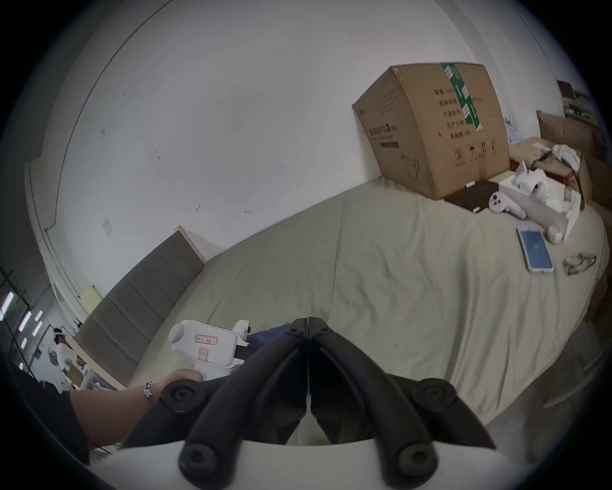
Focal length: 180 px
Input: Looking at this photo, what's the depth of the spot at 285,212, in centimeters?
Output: Estimated at 121.5 centimeters.
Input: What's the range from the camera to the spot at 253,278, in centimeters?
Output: The depth is 69.7 centimeters.
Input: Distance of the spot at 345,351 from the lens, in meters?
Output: Its depth is about 0.071 meters.
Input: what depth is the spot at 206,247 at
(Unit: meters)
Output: 1.355 meters.
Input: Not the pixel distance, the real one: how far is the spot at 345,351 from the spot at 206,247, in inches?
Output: Best guess: 60.4 inches.
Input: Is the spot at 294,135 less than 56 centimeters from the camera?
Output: nope
